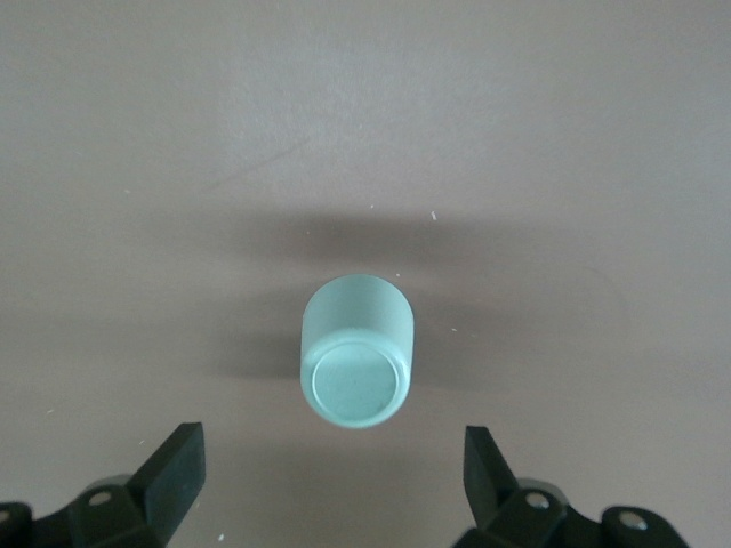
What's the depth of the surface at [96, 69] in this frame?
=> Approx. 0.265 m
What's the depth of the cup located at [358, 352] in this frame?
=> Approx. 0.218 m
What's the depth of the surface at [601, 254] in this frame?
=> Approx. 0.292 m
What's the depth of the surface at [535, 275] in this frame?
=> Approx. 0.295 m
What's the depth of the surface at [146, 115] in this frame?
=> Approx. 0.271 m
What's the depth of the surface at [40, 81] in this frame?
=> Approx. 0.267 m
